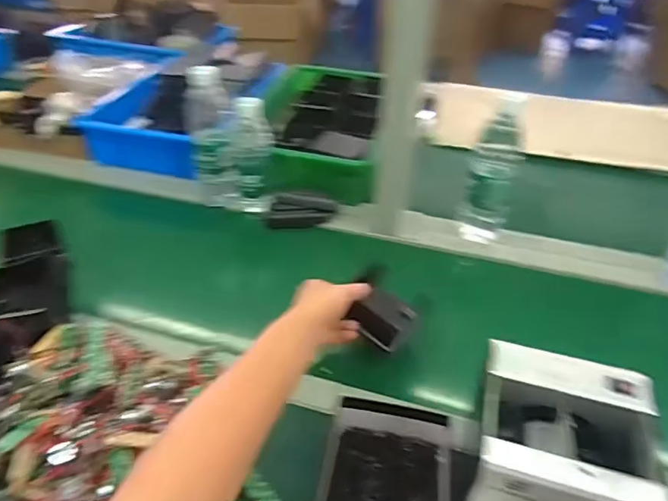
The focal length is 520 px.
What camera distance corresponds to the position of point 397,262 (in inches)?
36.26

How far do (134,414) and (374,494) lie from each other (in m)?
0.234

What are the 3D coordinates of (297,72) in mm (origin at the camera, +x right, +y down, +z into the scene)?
(-83, -395, 1157)

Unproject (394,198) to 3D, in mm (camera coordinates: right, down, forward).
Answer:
(94, -83, 833)

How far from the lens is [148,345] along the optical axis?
0.576m

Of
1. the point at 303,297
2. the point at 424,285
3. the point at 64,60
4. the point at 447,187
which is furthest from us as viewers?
the point at 64,60

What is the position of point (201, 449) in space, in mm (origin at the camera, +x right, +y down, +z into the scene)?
(-93, 138, 359)

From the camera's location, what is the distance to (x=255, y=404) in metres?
0.419

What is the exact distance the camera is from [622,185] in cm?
107.4

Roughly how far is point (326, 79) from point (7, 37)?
0.896 metres

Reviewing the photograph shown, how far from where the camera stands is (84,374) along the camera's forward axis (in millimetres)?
501

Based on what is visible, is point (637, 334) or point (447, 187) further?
point (637, 334)

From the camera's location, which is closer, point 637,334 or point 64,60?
point 637,334

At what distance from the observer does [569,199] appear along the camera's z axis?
1.175 m

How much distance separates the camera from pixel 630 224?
1077 mm

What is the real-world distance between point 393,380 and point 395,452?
32.2 centimetres

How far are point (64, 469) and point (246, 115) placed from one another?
0.543 m

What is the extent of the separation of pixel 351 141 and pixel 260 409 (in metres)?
0.585

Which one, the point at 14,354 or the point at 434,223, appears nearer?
the point at 14,354

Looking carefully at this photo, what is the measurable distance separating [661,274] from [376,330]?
1.599 feet

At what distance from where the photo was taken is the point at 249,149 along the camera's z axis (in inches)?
31.98

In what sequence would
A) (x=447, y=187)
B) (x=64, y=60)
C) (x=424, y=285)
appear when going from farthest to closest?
(x=64, y=60), (x=424, y=285), (x=447, y=187)

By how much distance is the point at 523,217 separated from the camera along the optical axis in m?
1.282
